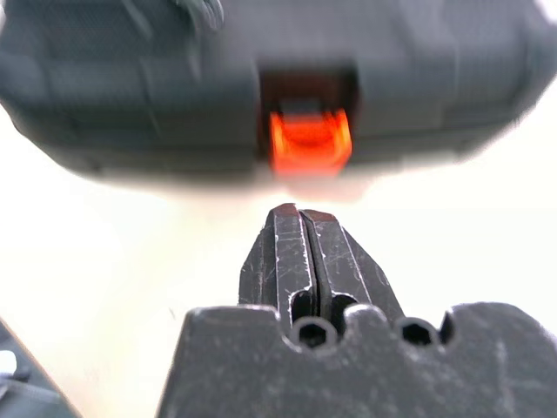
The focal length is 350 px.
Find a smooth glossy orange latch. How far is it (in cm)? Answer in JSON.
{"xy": [312, 144], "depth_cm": 14.1}
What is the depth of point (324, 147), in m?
0.14
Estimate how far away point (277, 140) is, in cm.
13.7
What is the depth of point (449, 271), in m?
0.16
